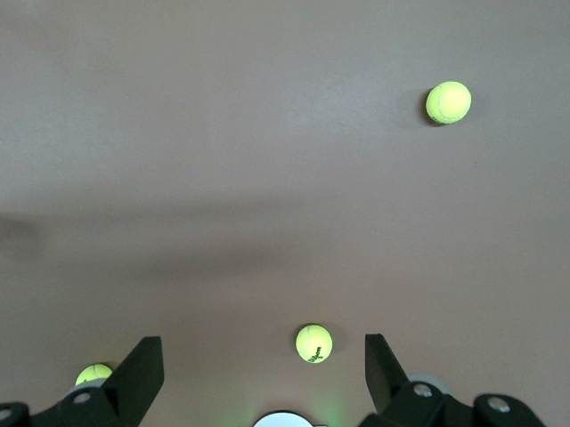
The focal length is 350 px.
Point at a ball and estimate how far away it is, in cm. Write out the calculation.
Location: (448, 102)
Edge pixels: (427, 102), (470, 102)
Size in pixels = 470 − 427 = 43 px
Physical size ≈ 6.4 cm
Distance = focal length × physical size / size in pixels = 350 × 6.4 / 43 = 52.1 cm
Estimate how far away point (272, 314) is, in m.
0.678
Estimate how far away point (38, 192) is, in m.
0.643
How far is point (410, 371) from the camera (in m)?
0.694
